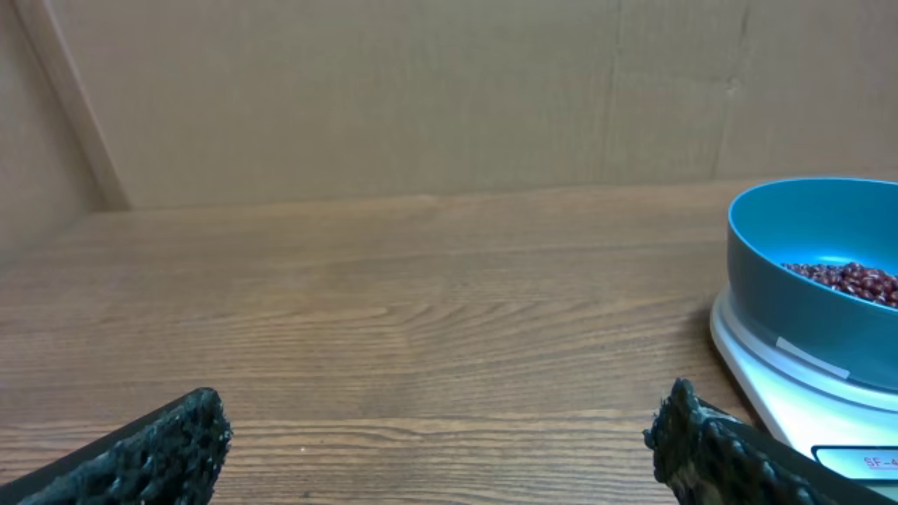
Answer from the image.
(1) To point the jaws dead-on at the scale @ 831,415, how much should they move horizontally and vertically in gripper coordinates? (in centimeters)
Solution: 21.1 centimeters right, 11.8 centimeters down.
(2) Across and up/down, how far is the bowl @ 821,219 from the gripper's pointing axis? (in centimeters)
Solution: 27.4 centimeters right, 5.1 centimeters down.
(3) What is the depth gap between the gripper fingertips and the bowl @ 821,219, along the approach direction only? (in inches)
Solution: 9.5 inches.
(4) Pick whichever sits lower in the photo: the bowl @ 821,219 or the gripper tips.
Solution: The gripper tips.
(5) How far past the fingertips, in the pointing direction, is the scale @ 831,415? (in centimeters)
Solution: 11.5 centimeters.
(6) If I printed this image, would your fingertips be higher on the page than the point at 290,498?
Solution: Yes.
